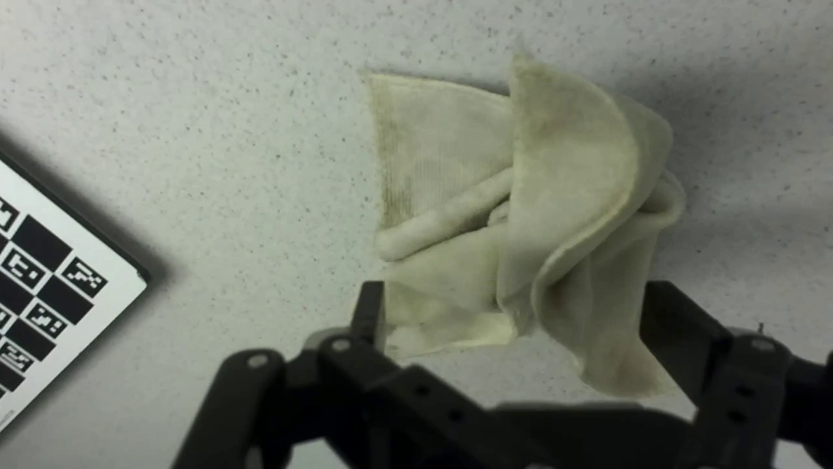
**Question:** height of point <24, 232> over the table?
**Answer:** 0.6 inches.

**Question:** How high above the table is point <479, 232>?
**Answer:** 1.1 inches.

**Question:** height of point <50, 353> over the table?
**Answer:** 0.8 inches.

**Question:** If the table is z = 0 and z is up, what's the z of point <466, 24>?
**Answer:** 0.0 inches.

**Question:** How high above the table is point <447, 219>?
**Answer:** 0.8 inches.

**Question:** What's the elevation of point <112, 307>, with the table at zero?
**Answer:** 0.8 inches.

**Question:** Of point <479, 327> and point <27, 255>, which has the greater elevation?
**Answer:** Point <479, 327>.

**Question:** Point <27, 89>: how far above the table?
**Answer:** 0.0 inches.

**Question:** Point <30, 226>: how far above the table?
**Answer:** 0.6 inches.

